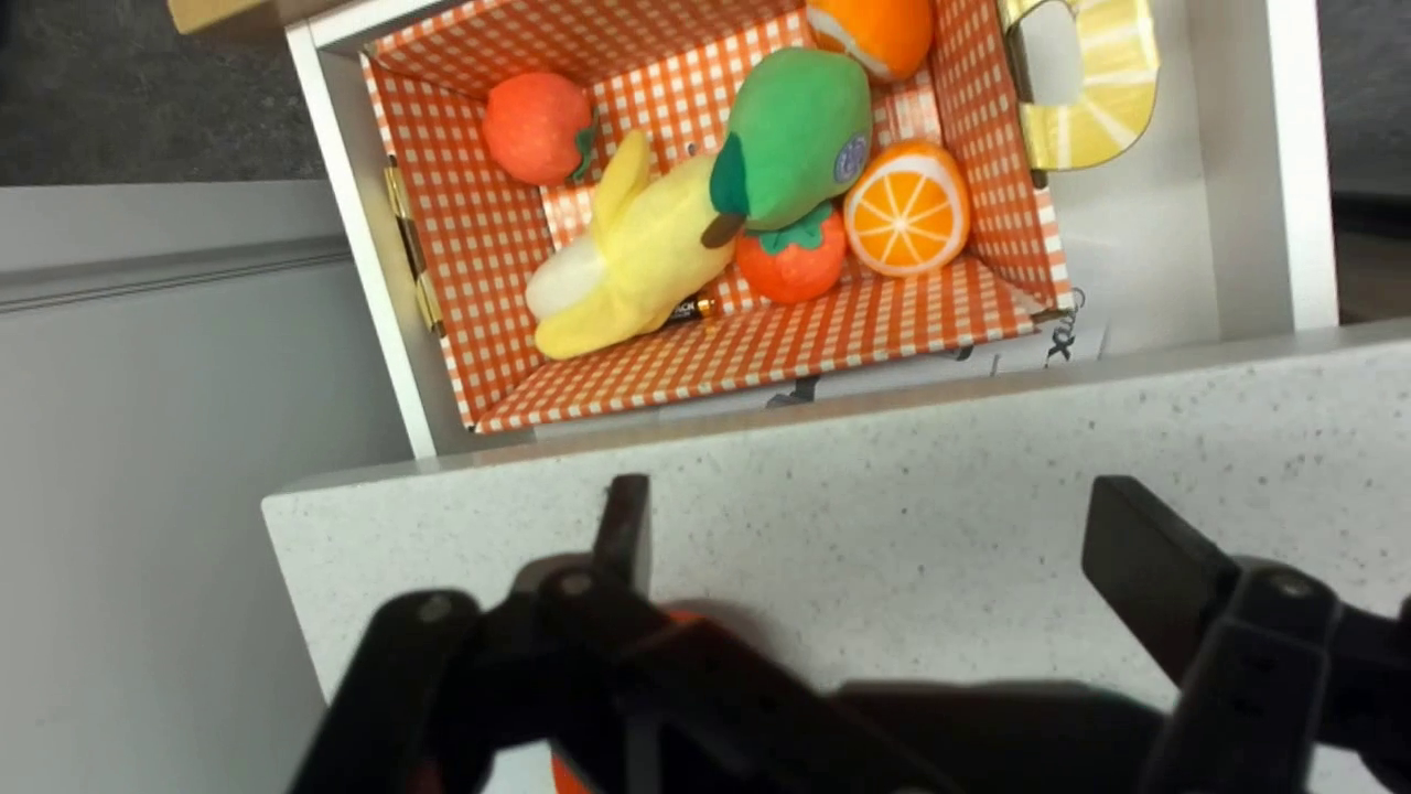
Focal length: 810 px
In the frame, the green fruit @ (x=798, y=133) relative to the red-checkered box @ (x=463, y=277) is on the right.
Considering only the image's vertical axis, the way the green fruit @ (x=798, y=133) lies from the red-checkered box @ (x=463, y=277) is up.
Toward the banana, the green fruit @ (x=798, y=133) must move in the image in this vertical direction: down.
